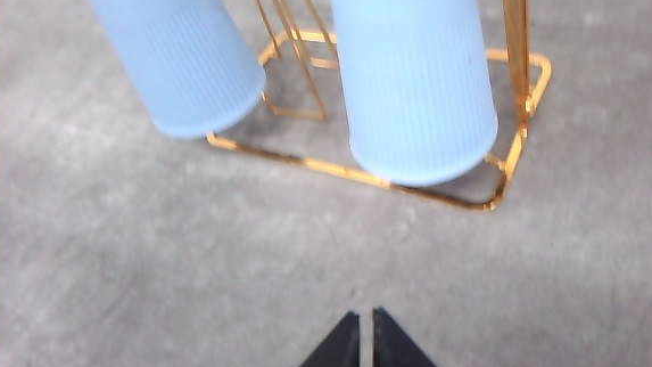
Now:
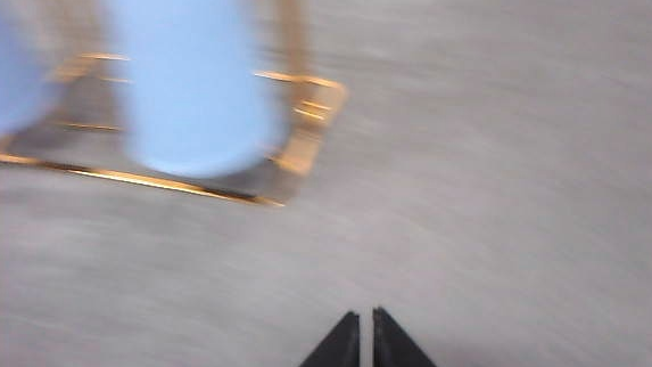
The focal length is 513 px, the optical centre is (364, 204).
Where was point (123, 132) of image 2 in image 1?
[328, 121]
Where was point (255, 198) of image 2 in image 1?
[467, 202]
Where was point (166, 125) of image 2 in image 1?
[392, 135]
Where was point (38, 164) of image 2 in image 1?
[256, 153]
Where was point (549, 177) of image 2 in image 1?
out of view
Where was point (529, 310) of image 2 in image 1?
out of view
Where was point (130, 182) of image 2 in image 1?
[342, 178]
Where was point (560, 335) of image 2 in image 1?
out of view
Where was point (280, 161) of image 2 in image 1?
[492, 158]
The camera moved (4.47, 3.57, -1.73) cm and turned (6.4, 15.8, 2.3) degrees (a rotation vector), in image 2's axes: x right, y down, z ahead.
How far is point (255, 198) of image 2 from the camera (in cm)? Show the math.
In image 1: (467, 202)
Lens distortion: small
Corrected for the turn = (467, 202) rotated by (-6.4, -15.8, -2.3) degrees = (325, 258)
Disparity in x = 325 - 255 = 70 px
Pixels from centre = 325 - 364 = -39 px
Depth = (focal length · move right - pixels from centre · move ahead) / disparity = (513 · 4.47 - (-39) · (-1.73)) / 70 = (2293.11 - 67.47) / 70 = 2225.64 / 70 = 31.8 cm
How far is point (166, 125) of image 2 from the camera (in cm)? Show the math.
In image 1: (392, 135)
Lens distortion: small
Corrected for the turn = (392, 135) rotated by (-6.4, -15.8, -2.3) degrees = (247, 194)
Disparity in x = 247 - 166 = 81 px
Pixels from centre = 247 - 364 = -117 px
Depth = (focal length · move right - pixels from centre · move ahead) / disparity = (513 · 4.47 - (-117) · (-1.73)) / 81 = (2293.11 - 202.41) / 81 = 2090.7 / 81 = 25.8 cm
